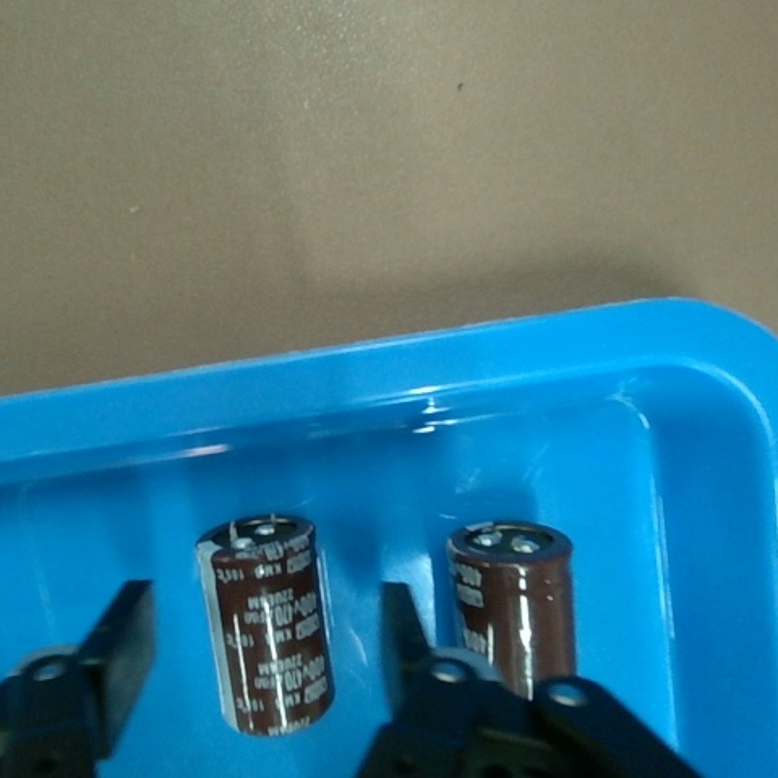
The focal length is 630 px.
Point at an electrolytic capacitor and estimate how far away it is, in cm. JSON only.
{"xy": [268, 624], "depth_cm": 14.5}
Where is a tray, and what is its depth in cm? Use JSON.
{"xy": [316, 365], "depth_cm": 13.7}
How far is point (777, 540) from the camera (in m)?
0.140
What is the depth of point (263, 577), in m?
0.144
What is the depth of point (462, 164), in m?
0.162
